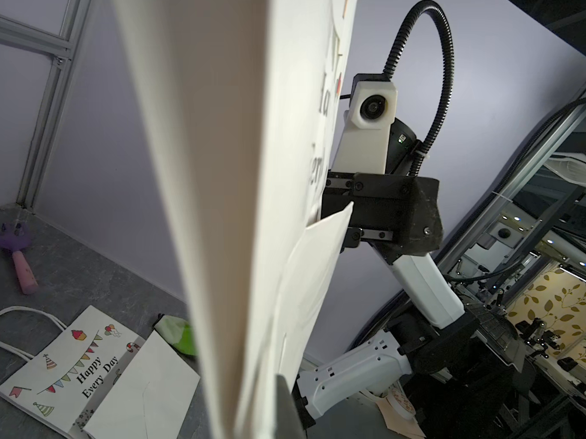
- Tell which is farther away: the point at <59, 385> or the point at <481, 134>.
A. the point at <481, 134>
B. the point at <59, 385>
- A
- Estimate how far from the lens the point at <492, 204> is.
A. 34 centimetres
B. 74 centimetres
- B
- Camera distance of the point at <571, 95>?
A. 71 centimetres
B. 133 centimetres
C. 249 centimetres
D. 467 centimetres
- A
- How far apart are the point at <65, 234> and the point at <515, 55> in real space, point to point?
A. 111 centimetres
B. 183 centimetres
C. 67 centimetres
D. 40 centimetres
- A
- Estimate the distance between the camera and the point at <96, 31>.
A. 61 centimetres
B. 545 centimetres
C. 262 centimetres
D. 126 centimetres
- A
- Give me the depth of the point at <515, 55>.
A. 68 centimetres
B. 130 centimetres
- A
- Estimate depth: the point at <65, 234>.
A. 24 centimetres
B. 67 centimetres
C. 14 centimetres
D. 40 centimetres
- B
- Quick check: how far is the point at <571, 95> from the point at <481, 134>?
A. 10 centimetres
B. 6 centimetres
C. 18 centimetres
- C
